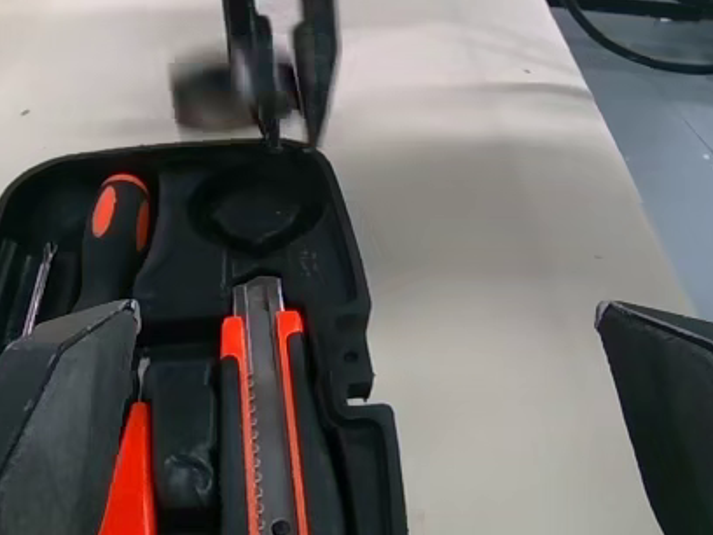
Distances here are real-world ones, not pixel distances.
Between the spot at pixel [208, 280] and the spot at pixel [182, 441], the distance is 6.6 cm.
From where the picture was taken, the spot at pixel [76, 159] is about 28.6 cm away.
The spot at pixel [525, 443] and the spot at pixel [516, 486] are 1.6 cm apart.
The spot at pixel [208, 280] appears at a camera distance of 24.8 cm.
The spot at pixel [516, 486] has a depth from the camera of 21.1 cm.
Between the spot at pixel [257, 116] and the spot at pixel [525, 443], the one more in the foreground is the spot at pixel [525, 443].
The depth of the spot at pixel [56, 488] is 6.9 cm.
